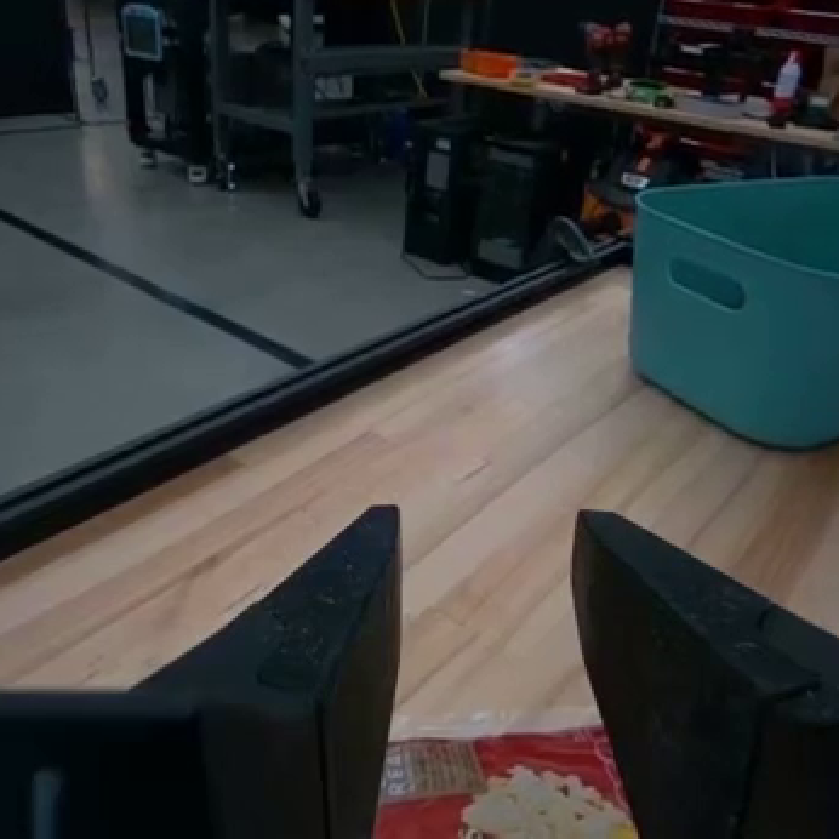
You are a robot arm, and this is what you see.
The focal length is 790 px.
The axial distance from the jaws to the basket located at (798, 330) is 12.9 in.
The hand-frame displacement from the fingertips to the red packet located at (529, 782) is 0.9 in right, 5.7 in down and 3.9 in forward.
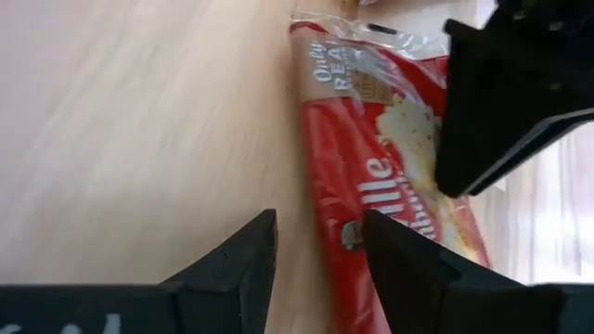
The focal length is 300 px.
The axial distance from the jaws to the popcorn bag located at (369, 73) is 1.3 in.
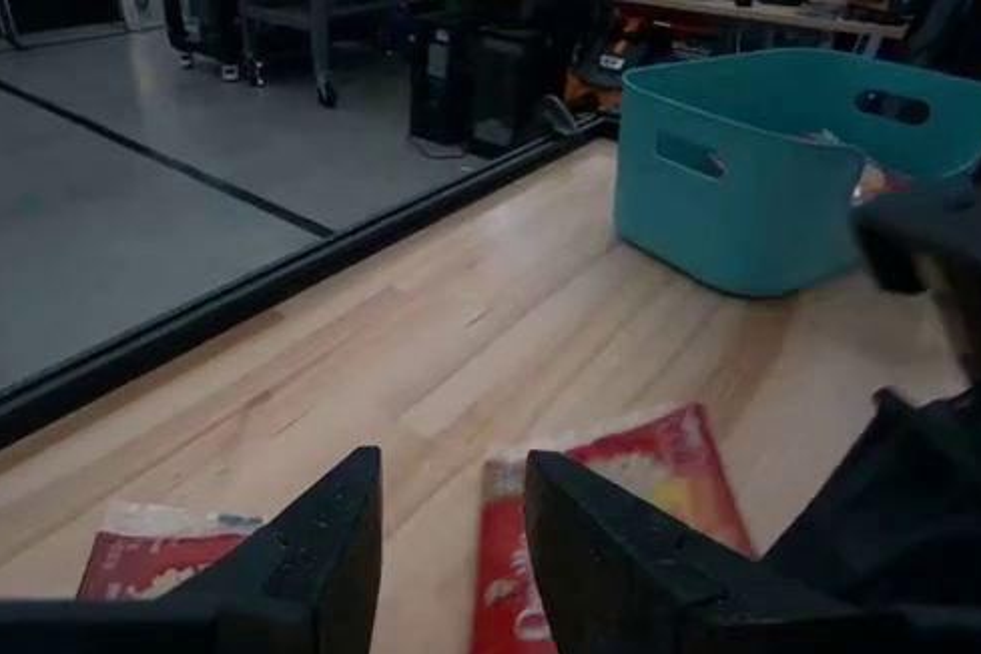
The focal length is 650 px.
The axial distance from the jaws to the basket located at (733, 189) is 13.4 in.
